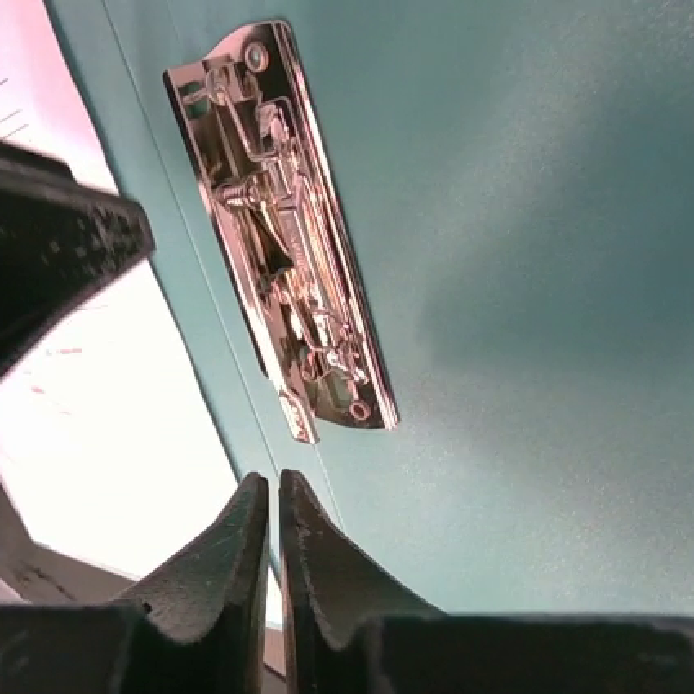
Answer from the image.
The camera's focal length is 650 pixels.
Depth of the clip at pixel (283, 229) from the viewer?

Depth: 6.1 inches.

